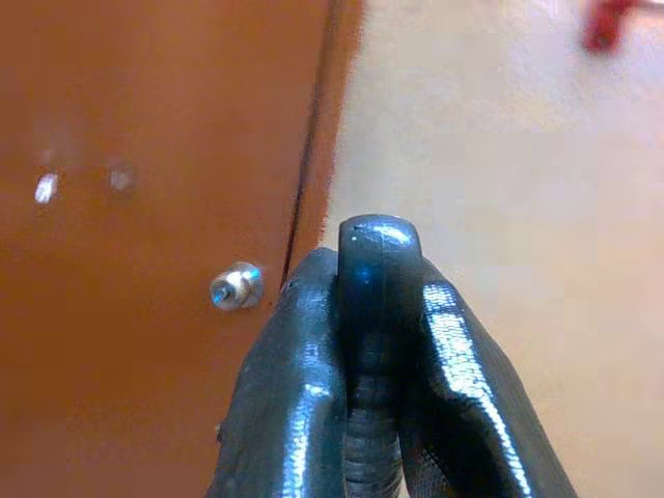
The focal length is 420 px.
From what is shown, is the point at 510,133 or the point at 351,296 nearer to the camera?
the point at 351,296

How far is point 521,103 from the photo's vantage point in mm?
435

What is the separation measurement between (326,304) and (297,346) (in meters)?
0.010

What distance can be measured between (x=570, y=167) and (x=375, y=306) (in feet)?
1.471

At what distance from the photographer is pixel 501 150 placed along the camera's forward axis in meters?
0.441

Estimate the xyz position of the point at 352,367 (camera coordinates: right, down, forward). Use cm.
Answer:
(0.3, 2.0, 6.9)

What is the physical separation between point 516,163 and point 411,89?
0.444ft

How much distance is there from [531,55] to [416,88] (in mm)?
119

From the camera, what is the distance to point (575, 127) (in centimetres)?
43.0

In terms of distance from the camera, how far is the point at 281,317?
6.9cm

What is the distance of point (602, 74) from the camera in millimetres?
422

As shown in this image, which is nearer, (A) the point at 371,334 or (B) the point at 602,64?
(A) the point at 371,334

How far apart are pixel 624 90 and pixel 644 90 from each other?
0.019 m

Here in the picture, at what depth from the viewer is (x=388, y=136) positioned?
45.7cm

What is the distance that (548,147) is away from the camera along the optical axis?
435 millimetres

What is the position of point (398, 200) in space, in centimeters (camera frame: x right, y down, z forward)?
(7.3, -4.8, 46.1)

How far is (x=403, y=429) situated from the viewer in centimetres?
7.2

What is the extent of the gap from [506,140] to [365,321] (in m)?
0.430

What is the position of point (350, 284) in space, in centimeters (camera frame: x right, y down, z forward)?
(0.3, 0.6, 6.7)

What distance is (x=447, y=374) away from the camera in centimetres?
5.9

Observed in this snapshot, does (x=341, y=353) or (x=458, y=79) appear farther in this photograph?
(x=458, y=79)
